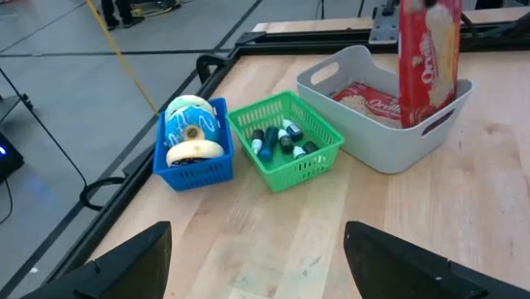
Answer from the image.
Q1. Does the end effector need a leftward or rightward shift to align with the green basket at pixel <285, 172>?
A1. The green basket at pixel <285, 172>? right.

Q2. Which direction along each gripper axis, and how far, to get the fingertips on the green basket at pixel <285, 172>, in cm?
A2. The gripper should go 6.0 cm right, 7.3 cm down and 27.5 cm forward.

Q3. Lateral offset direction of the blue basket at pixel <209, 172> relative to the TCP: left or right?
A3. Pretty sure it's left.

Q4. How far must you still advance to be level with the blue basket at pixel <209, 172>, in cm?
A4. 32.1 cm along the approach axis.

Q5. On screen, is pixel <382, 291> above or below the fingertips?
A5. In the photo, pixel <382, 291> is below the fingertips.

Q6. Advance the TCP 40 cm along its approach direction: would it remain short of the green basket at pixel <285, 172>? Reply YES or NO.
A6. NO

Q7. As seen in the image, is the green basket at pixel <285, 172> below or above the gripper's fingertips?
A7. In the image, the green basket at pixel <285, 172> is above the gripper's fingertips.

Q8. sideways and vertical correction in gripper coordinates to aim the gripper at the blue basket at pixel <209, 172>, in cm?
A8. Aligning the claw with the blue basket at pixel <209, 172> in the tool frame takes 3.7 cm left and 8.9 cm down.

